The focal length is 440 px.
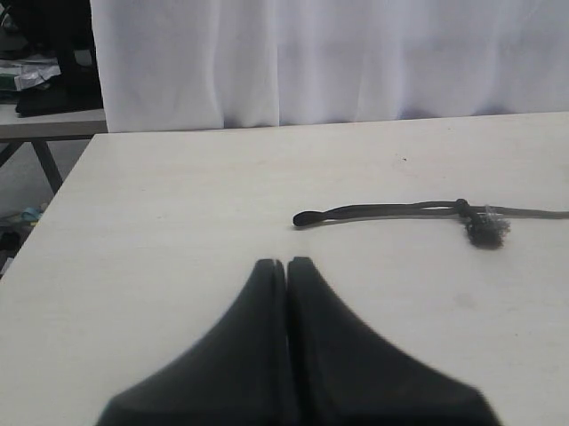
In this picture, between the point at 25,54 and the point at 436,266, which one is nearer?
the point at 436,266

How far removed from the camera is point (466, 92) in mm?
698

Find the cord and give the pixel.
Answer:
(391, 210)

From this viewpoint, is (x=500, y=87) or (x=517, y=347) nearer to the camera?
(x=517, y=347)

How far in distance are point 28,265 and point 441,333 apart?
14.51 inches

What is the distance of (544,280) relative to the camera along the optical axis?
39.1 cm

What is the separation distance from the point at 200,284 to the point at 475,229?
0.922 feet

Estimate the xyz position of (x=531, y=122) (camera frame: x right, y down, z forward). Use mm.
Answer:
(388, -111, 690)

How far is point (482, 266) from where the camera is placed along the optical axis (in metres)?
0.41

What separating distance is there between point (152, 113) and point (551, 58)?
2.010 ft

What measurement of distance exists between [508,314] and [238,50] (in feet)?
1.51

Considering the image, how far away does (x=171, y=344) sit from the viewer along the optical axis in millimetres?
334

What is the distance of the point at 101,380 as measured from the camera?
30.9cm

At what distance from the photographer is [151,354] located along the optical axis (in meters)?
0.33

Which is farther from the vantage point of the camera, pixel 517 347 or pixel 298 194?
pixel 298 194

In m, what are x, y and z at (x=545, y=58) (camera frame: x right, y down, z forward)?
(0.403, -0.207, 0.678)

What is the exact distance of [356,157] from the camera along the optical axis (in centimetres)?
59.4

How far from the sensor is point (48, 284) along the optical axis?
0.39 metres
